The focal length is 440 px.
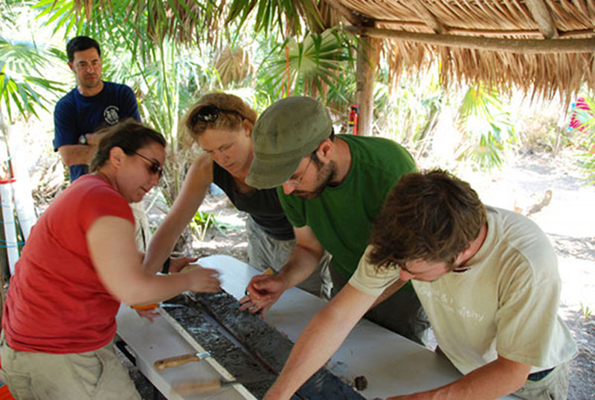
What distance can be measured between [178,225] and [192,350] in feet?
2.19

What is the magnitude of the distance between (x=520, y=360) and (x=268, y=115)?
106 centimetres

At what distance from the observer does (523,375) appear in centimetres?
121

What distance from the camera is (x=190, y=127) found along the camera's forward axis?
1.90m

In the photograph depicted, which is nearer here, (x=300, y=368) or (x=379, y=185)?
(x=300, y=368)

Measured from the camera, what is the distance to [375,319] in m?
2.02

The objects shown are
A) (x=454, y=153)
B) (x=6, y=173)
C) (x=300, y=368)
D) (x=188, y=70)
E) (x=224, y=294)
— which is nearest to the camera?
(x=300, y=368)

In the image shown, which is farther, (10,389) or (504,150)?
(504,150)

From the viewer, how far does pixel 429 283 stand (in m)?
1.48

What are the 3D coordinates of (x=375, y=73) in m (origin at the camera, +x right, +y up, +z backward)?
(0.67, 1.09, -3.79)

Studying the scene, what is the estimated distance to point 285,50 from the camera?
12.7 feet

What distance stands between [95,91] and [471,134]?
4.71 metres

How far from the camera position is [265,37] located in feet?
9.22

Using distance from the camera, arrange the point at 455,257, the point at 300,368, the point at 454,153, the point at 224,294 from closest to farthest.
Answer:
the point at 455,257 → the point at 300,368 → the point at 224,294 → the point at 454,153

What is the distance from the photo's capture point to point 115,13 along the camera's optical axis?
12.1 ft

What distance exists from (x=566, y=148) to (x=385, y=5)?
945cm

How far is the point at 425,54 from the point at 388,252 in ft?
9.69

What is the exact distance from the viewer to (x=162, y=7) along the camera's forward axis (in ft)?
8.58

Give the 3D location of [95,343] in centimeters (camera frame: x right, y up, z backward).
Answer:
(-73, -51, -158)

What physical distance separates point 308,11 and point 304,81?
0.90 m

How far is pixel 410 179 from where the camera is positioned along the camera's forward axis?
1176mm

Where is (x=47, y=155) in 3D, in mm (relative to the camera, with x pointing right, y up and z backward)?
(-3669, 656, -6457)

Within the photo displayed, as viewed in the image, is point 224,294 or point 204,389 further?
point 224,294
